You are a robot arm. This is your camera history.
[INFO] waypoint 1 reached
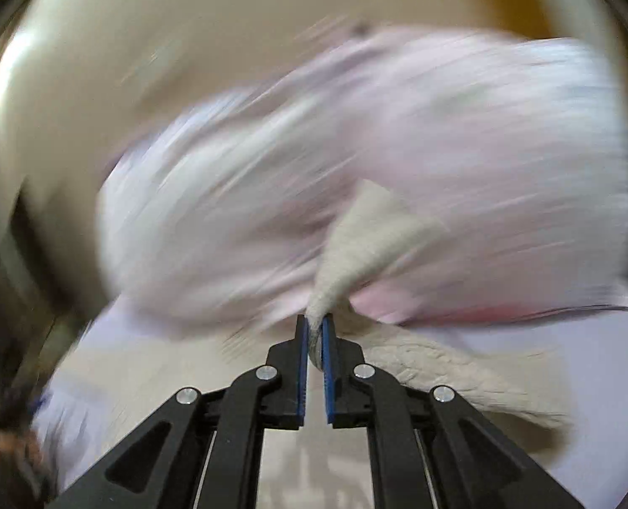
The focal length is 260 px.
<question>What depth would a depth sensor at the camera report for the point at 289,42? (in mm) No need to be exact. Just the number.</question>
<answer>318</answer>
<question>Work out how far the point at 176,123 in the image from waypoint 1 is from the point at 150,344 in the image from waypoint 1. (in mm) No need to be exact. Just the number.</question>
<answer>378</answer>
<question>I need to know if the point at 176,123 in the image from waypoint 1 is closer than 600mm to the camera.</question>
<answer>yes</answer>
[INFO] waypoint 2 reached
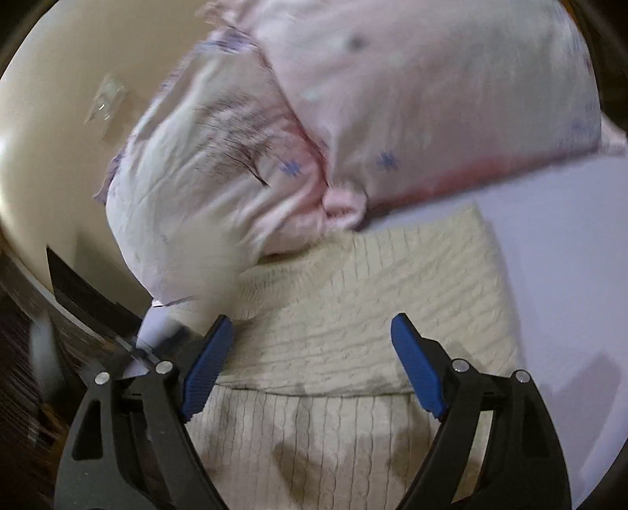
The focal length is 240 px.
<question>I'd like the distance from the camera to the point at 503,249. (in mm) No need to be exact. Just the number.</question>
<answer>181</answer>
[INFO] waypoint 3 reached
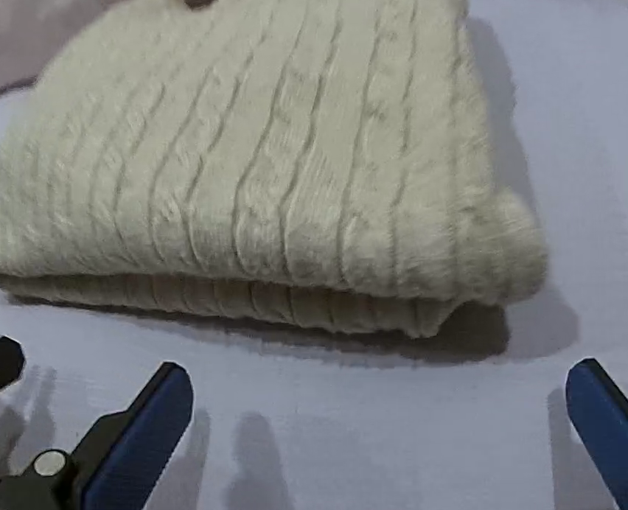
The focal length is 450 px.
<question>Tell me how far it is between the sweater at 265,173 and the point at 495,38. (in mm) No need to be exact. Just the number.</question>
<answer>177</answer>
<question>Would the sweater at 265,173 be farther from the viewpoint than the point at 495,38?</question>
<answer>no</answer>
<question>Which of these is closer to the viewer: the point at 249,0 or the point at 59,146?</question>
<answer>point at 59,146</answer>
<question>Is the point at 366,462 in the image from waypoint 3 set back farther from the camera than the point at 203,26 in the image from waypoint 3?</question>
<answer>no</answer>
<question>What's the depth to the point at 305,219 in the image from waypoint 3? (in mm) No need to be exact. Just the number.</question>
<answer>127</answer>
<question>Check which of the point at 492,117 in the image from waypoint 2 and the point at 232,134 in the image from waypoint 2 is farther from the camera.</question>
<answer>point at 232,134 in the image from waypoint 2</answer>
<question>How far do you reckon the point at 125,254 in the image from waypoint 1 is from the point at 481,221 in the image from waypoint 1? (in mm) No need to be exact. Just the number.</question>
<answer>544</answer>
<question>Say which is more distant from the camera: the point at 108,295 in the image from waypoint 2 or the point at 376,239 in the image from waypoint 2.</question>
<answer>point at 108,295 in the image from waypoint 2</answer>
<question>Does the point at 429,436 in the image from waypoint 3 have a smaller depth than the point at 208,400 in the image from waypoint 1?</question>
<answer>no</answer>
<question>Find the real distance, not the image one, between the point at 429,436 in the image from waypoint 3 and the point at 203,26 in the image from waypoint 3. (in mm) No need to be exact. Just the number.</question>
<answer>223</answer>
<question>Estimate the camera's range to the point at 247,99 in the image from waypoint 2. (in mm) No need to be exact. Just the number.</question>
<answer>264</answer>
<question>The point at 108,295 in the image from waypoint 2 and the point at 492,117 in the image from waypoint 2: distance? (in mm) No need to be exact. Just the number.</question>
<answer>1317</answer>
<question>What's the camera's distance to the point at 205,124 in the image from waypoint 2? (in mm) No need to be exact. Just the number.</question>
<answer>267</answer>
